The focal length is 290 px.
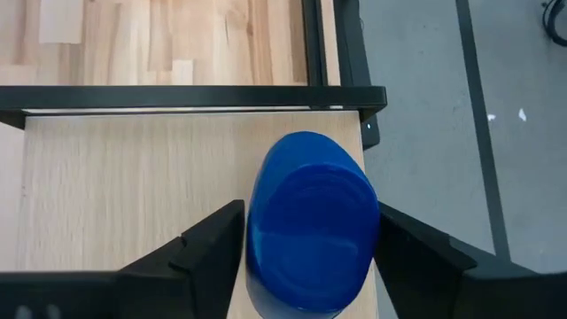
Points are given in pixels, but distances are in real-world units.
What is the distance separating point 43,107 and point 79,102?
0.016m

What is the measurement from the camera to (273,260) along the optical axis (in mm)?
83

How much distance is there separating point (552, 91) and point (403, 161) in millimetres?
936

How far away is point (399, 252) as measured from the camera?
0.083 meters

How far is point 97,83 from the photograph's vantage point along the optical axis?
317 mm

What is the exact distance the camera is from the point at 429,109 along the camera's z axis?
1313 mm

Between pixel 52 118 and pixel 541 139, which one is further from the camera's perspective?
pixel 541 139

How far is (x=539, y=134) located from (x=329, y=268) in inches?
71.50

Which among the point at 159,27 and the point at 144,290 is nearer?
the point at 144,290

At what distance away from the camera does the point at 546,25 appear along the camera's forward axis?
4.975 feet

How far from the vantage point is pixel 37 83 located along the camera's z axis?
30.7 centimetres

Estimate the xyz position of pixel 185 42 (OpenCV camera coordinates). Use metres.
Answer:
(-0.114, -0.141, 0.340)

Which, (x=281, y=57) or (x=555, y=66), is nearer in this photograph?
(x=281, y=57)

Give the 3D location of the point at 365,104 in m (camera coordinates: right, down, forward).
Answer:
(0.047, -0.032, 0.161)

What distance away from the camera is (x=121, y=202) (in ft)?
0.551

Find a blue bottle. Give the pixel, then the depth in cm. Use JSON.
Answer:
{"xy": [309, 221], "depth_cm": 8.5}

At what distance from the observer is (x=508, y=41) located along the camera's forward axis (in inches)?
57.26

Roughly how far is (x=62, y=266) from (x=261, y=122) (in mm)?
142
